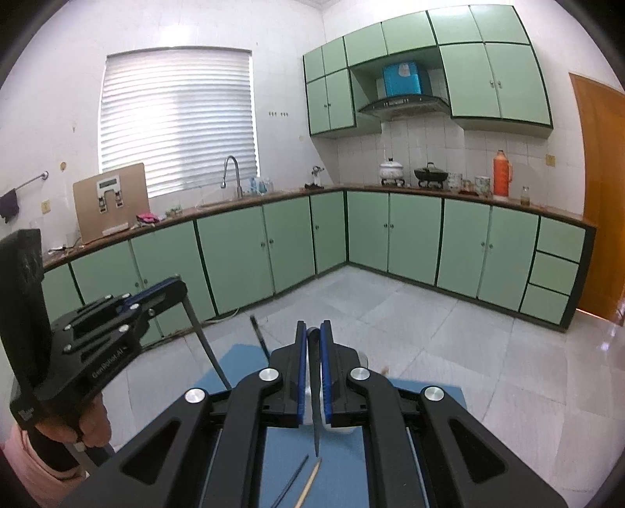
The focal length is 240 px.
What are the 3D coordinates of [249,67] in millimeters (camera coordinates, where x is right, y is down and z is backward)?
(-617, -1945, -1690)

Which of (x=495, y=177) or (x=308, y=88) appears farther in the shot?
(x=308, y=88)

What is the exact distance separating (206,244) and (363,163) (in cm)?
194.9

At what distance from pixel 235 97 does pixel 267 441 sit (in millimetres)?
2405

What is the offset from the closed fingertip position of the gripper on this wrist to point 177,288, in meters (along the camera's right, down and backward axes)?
(-0.104, -0.019, -0.032)

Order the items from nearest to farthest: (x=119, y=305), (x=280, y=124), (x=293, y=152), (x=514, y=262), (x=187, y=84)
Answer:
(x=119, y=305)
(x=514, y=262)
(x=187, y=84)
(x=280, y=124)
(x=293, y=152)

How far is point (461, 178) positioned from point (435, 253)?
0.608 meters

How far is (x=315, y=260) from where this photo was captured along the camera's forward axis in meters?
2.104

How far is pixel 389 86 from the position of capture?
1.626 m

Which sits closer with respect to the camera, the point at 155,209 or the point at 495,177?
the point at 495,177

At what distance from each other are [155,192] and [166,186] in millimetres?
104

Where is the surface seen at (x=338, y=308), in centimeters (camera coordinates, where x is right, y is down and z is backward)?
(18.8, 30.0, -170.5)

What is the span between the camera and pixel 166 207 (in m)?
1.622

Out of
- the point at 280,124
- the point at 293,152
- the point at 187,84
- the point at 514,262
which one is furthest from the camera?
the point at 293,152

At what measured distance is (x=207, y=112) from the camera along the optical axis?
5.288ft

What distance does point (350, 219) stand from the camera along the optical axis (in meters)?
2.227

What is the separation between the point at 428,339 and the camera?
50.04 inches

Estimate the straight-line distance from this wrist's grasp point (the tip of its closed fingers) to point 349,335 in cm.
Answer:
135.5

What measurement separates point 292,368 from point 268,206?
1.658 meters

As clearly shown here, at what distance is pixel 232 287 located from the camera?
1.620 meters

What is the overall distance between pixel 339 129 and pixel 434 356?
2.101 meters

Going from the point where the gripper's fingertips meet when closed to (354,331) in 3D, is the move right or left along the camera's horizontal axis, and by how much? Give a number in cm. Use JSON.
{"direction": "right", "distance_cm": 25.7}

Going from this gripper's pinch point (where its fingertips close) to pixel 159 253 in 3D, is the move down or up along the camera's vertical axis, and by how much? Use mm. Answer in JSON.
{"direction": "up", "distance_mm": 116}

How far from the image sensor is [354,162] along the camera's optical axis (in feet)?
8.513

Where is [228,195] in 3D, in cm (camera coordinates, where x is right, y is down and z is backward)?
(-73.1, -61.2, -193.8)

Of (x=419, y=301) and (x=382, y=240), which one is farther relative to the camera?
(x=382, y=240)

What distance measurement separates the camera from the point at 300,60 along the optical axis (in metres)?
1.997
